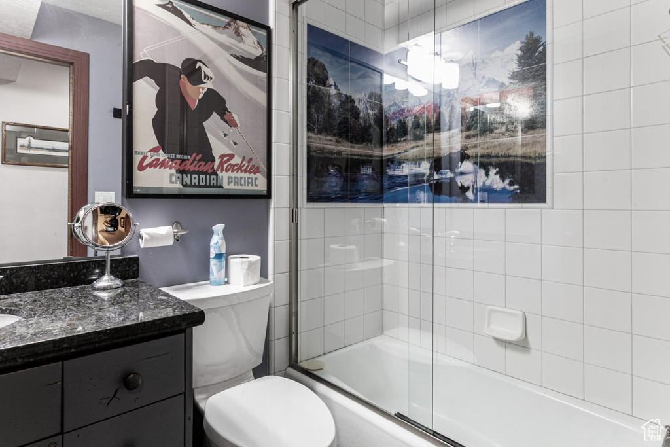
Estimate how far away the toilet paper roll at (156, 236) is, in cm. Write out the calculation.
Opposite edges: (139, 239), (173, 235)
Physical span ≈ 12.5 cm
Apparent span = √((173 - 139)² + (239 - 235)²) = 34 px
Focal length ≈ 350 px
Distance from the camera = focal length · physical span / apparent span = 350 · 12.5 / 34 = 128.7 cm
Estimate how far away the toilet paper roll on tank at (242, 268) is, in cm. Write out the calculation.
Opposite edges: (227, 270), (260, 270)
Physical span ≈ 13.8 cm
Apparent span = 260 - 227 = 33 px
Distance from the camera = focal length · physical span / apparent span = 350 · 13.8 / 33 = 146.4 cm
